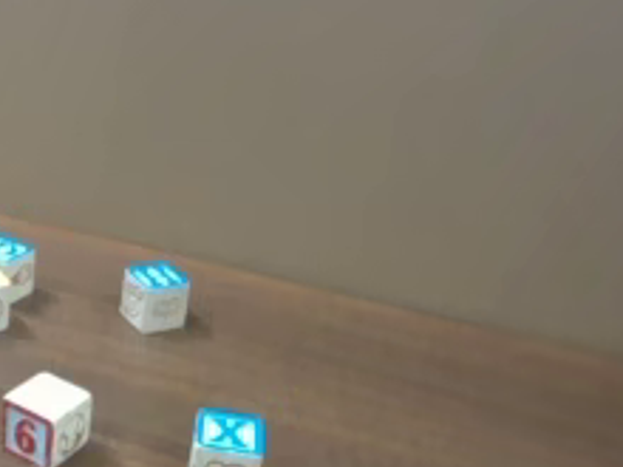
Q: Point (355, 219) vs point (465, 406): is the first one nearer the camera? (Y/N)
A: N
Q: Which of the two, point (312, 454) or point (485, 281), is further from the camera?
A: Point (485, 281)
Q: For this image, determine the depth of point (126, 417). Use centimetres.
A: 45.1 cm
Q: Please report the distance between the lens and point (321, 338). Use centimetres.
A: 57.3 cm
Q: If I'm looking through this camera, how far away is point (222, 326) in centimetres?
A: 56.3 cm
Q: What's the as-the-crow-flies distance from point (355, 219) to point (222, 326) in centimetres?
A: 12.5 cm
